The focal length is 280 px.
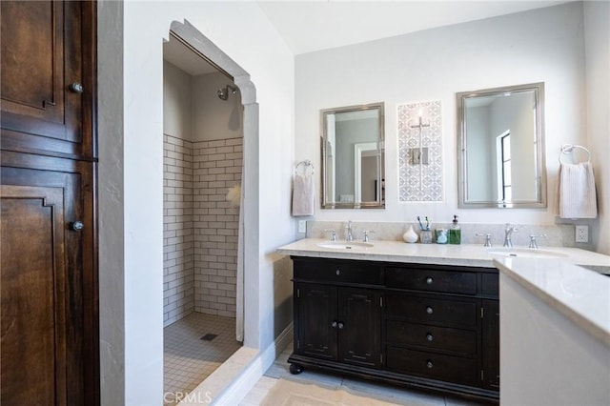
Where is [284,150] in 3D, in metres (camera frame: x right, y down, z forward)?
(-0.18, -0.47, 2.48)

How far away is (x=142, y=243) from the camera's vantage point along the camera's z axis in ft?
3.63

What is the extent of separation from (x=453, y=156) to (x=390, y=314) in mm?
1369

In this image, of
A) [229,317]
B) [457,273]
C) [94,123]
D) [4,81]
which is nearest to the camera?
[4,81]

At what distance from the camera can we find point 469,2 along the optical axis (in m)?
2.05

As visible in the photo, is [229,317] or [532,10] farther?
[229,317]

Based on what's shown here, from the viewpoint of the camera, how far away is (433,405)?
1.70 metres

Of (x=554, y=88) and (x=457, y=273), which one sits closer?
(x=457, y=273)

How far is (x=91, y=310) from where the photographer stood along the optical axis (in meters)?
1.06

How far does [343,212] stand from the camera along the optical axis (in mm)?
2578

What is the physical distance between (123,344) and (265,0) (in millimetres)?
2198

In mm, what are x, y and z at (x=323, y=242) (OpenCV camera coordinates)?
(159, 339, 2420)

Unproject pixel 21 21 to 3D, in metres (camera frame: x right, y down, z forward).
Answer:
(-0.90, -0.58, 0.90)

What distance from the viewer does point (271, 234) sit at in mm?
2199

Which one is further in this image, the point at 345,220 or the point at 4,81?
the point at 345,220

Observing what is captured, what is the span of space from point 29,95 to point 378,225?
88.3 inches

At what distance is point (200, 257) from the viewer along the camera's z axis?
3066mm

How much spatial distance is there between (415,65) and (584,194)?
1.55 metres

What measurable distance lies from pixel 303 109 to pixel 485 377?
7.99 ft

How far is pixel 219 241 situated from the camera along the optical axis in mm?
3006

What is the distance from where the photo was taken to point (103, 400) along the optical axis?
107cm

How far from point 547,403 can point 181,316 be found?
116 inches

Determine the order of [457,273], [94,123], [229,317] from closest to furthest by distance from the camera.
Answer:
[94,123] → [457,273] → [229,317]
